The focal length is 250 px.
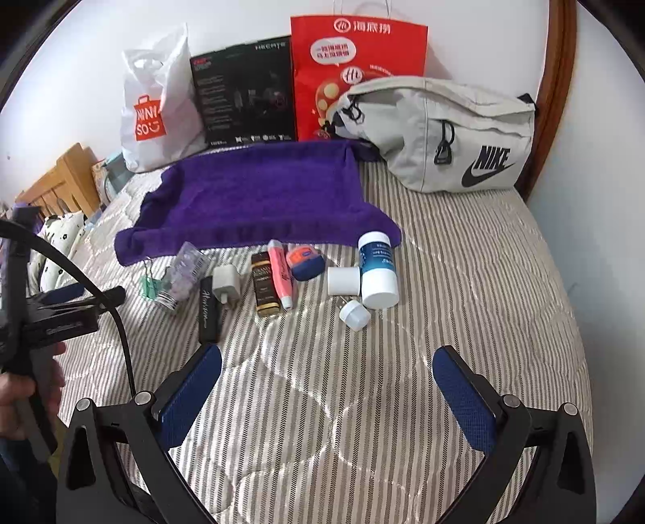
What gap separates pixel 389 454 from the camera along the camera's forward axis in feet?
0.534

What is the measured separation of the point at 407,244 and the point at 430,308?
89 millimetres

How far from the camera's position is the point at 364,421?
0.593ft

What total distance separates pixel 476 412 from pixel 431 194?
14.18 inches

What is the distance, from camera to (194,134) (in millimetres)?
430

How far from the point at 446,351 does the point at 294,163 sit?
39.4cm

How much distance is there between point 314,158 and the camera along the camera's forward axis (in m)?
0.396

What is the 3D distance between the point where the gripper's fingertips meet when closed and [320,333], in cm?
10.3

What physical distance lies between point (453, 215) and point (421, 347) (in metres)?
0.216

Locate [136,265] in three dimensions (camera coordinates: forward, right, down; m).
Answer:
(0.284, -0.280, -0.012)

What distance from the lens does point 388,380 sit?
0.663 ft

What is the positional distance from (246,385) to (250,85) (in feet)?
1.606

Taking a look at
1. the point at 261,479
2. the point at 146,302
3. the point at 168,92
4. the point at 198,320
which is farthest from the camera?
the point at 168,92

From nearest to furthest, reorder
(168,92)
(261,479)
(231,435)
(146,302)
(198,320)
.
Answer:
1. (261,479)
2. (231,435)
3. (198,320)
4. (146,302)
5. (168,92)

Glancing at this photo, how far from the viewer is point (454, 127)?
0.262 m

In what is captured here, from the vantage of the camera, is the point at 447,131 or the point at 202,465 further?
the point at 447,131

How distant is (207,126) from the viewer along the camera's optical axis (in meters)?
0.426

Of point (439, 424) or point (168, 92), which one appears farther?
point (168, 92)

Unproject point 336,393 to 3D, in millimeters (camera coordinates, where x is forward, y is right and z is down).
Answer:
(196, 7, 103)

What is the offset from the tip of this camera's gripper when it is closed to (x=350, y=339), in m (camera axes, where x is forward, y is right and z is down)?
(0.097, 0.021, 0.025)

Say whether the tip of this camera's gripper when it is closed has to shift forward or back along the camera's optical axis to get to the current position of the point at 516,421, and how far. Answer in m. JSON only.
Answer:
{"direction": "back", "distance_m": 0.079}

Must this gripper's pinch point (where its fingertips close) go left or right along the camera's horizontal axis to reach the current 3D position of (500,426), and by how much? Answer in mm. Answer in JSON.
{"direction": "right", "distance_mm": 54}

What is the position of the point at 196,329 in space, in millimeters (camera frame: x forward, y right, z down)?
(231, -138, 58)

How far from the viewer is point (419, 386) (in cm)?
19.6

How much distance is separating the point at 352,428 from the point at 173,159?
23.41 inches

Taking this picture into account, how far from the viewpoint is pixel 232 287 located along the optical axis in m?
0.235

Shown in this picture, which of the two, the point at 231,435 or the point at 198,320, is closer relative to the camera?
the point at 231,435
